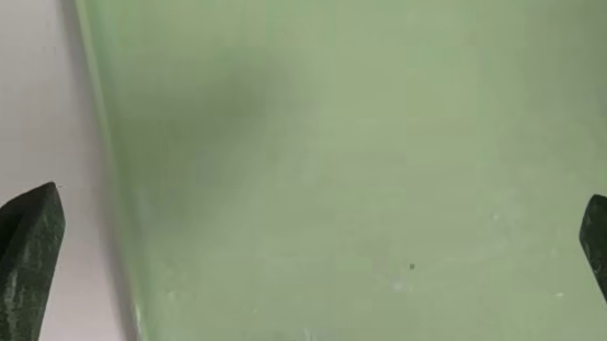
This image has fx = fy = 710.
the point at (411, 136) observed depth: 22.8 cm
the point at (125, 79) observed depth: 21.6 cm
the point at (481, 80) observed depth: 23.1 cm
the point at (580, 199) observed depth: 23.7 cm
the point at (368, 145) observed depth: 22.7 cm
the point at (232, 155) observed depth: 22.1 cm
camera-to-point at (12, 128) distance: 21.3 cm
